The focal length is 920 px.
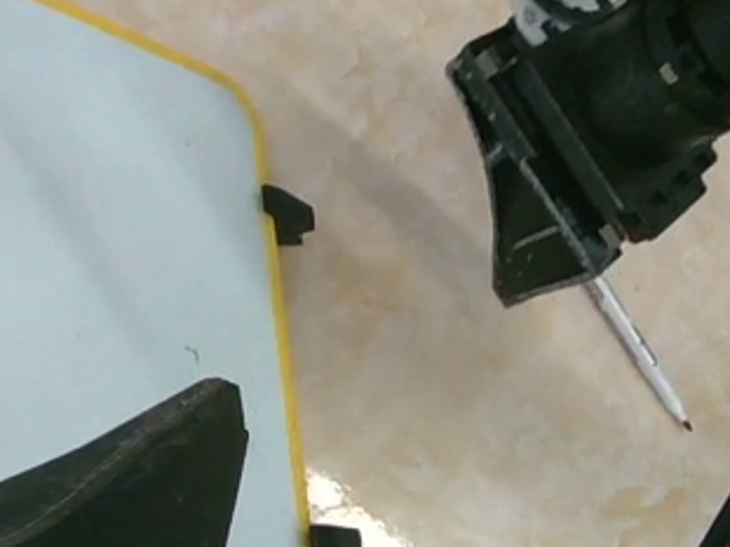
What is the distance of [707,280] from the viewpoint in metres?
0.515

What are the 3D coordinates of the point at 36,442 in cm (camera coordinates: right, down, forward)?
(-10.1, 5.3, 30.0)

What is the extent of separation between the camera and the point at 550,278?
0.384 metres

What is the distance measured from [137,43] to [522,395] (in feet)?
0.781

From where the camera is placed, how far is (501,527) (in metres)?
0.416

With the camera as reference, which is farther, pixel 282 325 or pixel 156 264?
pixel 282 325

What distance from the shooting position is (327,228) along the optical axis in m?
0.464

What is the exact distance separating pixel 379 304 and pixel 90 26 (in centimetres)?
17.7

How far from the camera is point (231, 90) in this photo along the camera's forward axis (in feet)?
1.418

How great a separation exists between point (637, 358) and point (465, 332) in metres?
0.098

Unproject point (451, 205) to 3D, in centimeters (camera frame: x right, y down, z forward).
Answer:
(4.7, -3.6, 49.1)

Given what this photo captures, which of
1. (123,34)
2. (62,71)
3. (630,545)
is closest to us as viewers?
(62,71)

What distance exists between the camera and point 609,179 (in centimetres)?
32.9

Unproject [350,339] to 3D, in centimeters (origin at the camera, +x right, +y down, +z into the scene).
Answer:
(-0.6, 3.1, 44.0)

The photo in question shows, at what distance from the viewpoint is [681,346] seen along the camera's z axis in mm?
489

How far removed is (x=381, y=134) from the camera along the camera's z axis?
50.0cm

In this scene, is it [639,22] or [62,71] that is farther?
[62,71]

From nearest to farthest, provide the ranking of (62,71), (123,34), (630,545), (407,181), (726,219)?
(62,71) < (123,34) < (630,545) < (407,181) < (726,219)

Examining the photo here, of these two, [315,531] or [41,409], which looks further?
[315,531]

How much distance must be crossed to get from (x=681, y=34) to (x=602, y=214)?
2.88 inches

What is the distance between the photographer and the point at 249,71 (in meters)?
0.496

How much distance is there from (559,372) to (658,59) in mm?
203

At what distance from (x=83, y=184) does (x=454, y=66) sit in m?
0.143
